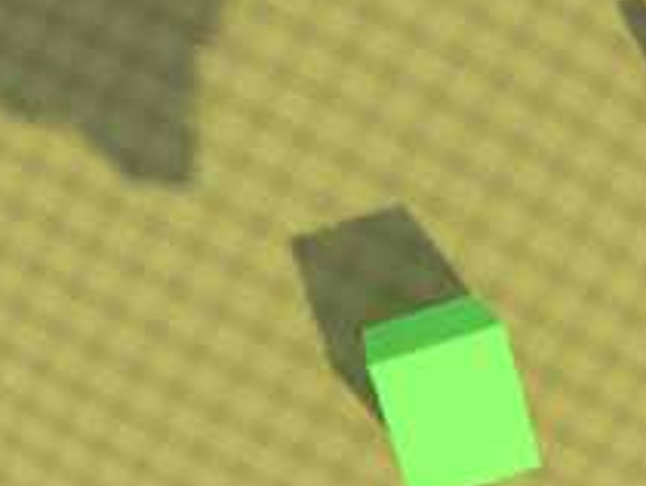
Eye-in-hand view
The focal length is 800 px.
- How far into the scene is the block at (450, 398), counting from the camera (inches)?
- 7.3 inches
- How far into the scene is the surface at (306, 459), counting from the camera (inches)?
- 9.2 inches
- How far into the scene is the surface at (336, 426), counting from the camera (inches)?
- 9.2 inches
